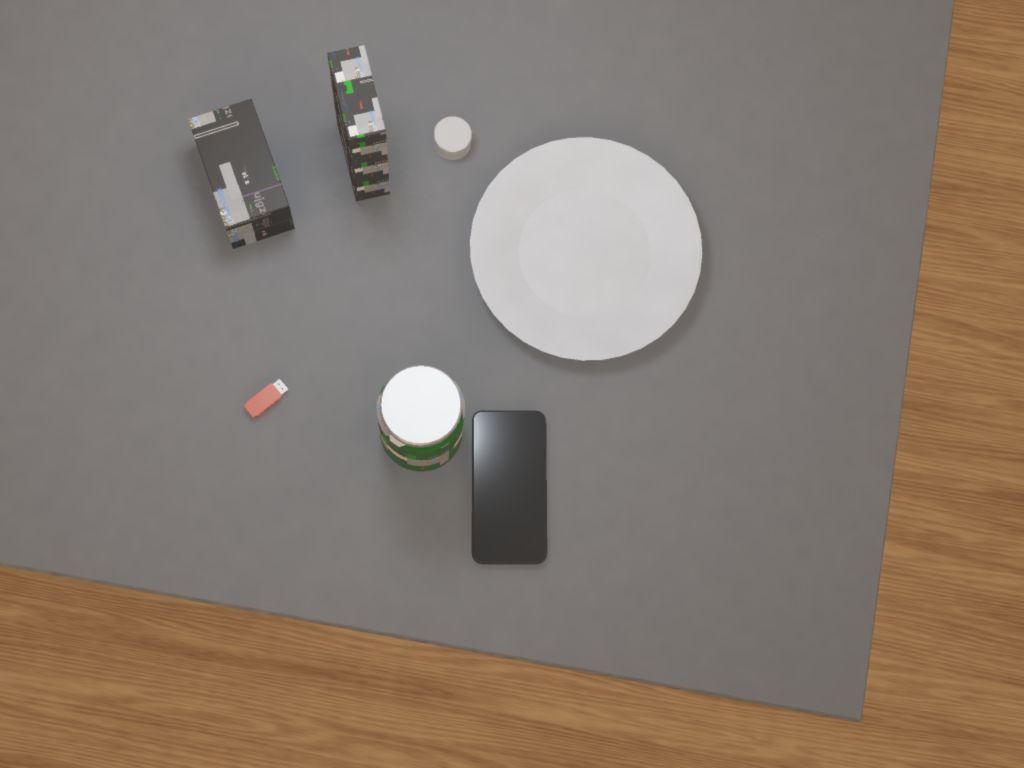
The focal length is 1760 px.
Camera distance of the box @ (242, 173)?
1.80m
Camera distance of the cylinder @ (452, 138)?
1.87m
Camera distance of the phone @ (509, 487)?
1.81m
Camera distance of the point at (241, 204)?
1.79m
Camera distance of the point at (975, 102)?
2.64m
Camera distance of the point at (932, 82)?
1.94m
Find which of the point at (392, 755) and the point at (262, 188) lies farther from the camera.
the point at (392, 755)
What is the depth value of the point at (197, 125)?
1.80m
